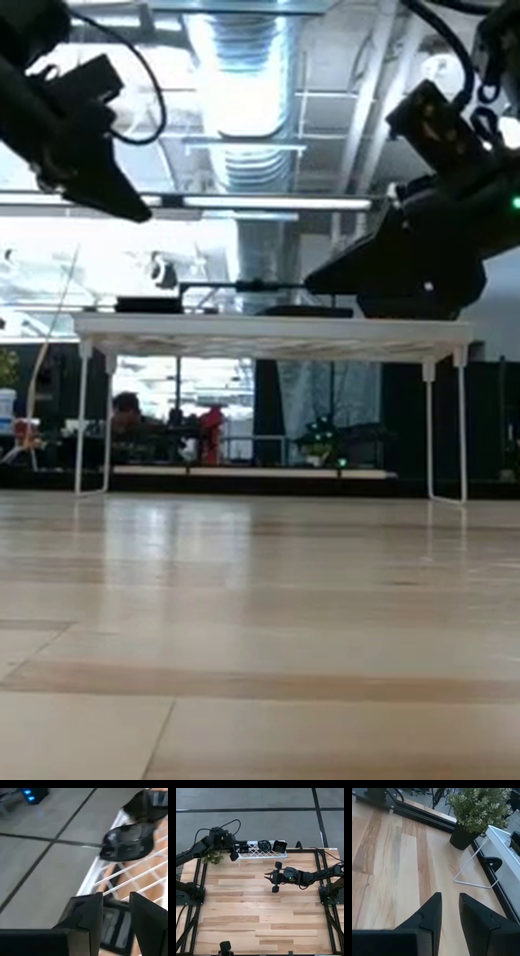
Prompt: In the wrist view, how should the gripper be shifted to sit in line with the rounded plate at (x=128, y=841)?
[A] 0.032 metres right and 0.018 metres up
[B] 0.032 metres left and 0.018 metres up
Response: [A] 0.032 metres right and 0.018 metres up

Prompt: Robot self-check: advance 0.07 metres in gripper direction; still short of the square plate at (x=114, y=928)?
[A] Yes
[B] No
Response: [B] No

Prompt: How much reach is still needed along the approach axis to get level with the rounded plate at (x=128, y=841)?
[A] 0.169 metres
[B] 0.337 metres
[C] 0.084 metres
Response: [A] 0.169 metres

